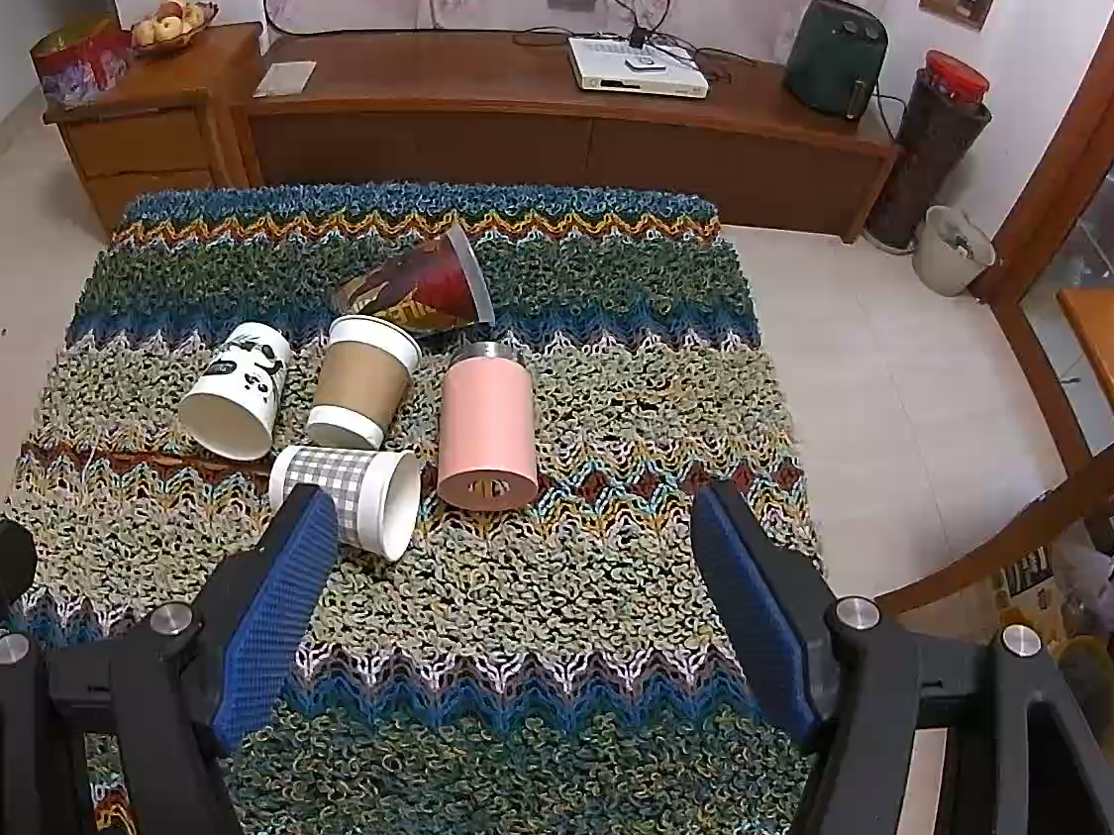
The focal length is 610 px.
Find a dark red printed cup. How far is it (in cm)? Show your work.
Pixel: (421, 281)
Edges: (394, 255), (438, 331)
Size in the image = sqrt((438 - 394)^2 + (331 - 255)^2) = 88 px
True size: about 6.7 cm
Depth = focal length * true size / size in the image = 610 * 6.7 / 88 = 46.4 cm
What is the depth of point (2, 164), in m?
1.727
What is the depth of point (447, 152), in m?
1.424
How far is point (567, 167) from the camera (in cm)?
146.2
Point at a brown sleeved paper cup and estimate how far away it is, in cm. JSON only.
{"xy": [364, 380], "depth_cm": 40.4}
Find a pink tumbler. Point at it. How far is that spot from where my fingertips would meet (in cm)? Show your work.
Where the fingertips would meet: pixel (521, 499), depth: about 12.9 cm
Pink tumbler: pixel (485, 424), depth: about 38.4 cm
Ahead = object depth - fingertip depth = 38.4 - 12.9 = 25.5 cm
Right of the fingertips: about -2.1 cm
Down from the fingertips: about 2.3 cm
Total distance = sqrt(ahead^2 + right^2 + down^2) = sqrt(25.5^2 + (-2.1)^2 + 2.3^2) = 25.7 cm
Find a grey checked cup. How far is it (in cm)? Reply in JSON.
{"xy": [349, 488], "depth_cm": 34.8}
